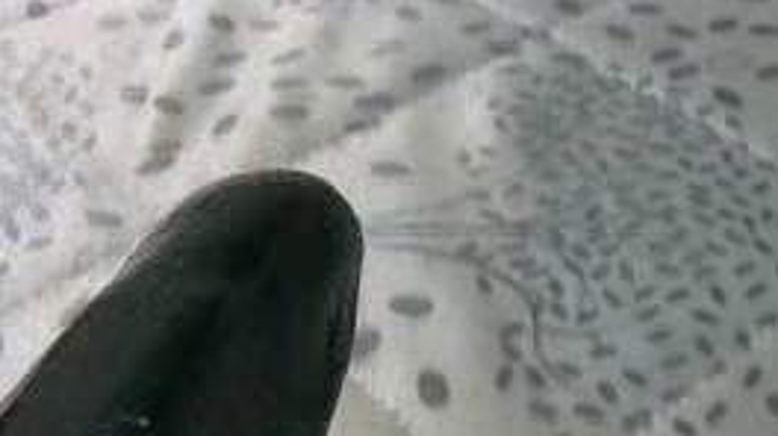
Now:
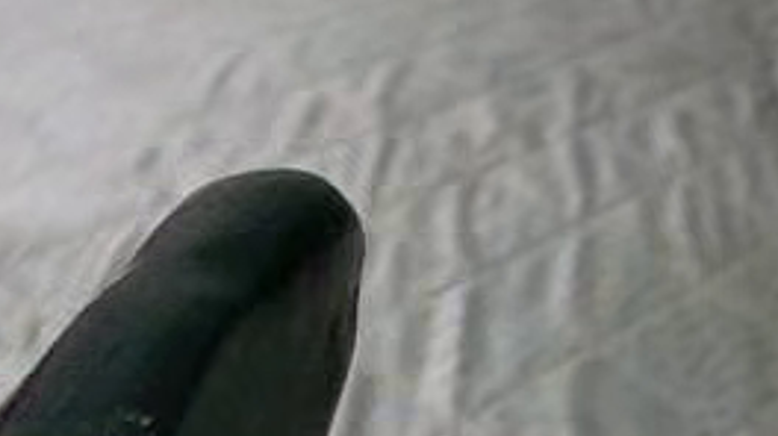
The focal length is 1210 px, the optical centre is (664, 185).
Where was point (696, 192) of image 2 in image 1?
out of view
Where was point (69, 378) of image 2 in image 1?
on the gripper
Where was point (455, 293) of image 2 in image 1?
out of view
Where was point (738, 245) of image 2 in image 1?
out of view
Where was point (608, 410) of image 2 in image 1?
out of view
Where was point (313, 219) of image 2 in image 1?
on the gripper
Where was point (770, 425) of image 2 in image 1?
out of view
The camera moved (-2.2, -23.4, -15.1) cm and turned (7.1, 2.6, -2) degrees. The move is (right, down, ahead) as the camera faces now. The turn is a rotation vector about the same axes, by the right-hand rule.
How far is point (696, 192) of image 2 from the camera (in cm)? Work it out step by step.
In image 1: out of view, so can't triangulate
Estimated depth ≈ 83.1 cm
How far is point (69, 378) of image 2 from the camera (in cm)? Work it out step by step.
In image 1: it moves with the camera, so can't triangulate
Estimated depth ≈ 6.8 cm
